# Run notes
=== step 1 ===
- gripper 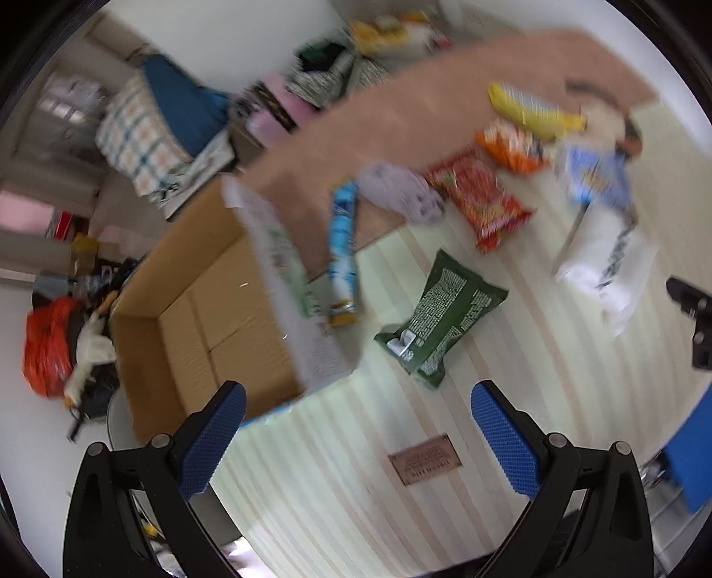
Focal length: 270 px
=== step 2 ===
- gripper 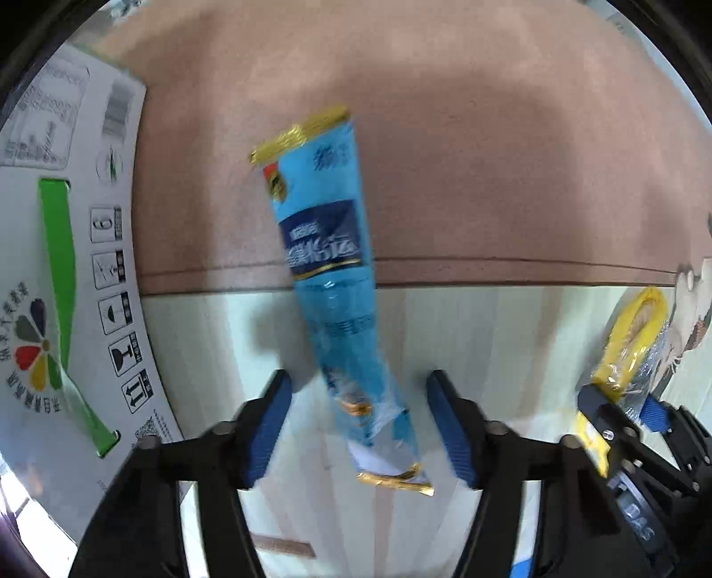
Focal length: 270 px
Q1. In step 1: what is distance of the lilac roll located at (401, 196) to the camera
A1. Roughly 29.2 cm

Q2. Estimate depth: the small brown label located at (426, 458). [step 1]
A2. Roughly 27.5 cm

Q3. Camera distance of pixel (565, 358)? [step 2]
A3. Roughly 10.5 cm

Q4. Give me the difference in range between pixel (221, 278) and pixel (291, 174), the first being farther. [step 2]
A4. Roughly 2.7 cm

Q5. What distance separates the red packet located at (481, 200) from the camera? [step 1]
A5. Roughly 26.1 cm

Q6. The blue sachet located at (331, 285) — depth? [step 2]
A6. Roughly 8.5 cm

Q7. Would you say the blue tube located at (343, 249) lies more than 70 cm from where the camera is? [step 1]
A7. No

